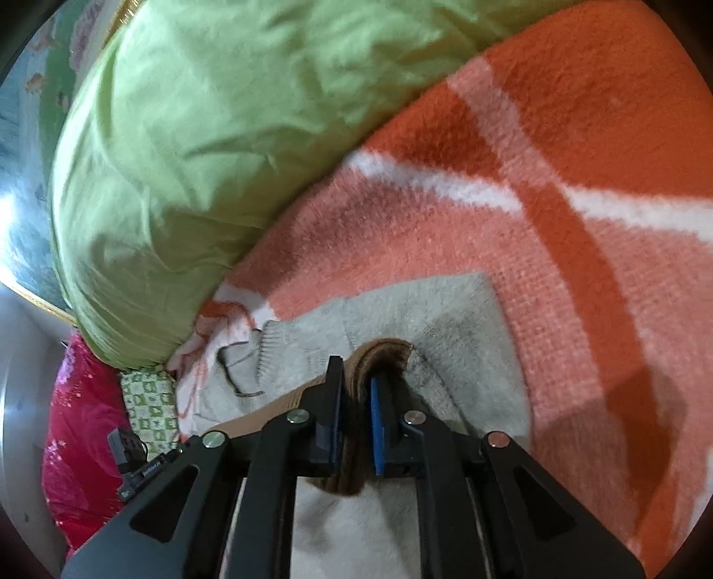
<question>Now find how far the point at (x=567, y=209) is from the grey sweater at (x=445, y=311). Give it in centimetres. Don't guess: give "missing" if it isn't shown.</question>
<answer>8.3 centimeters.</answer>
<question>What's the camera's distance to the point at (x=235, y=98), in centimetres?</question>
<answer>14.0 centimeters.</answer>
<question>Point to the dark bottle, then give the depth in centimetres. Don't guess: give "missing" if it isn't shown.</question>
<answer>missing</answer>
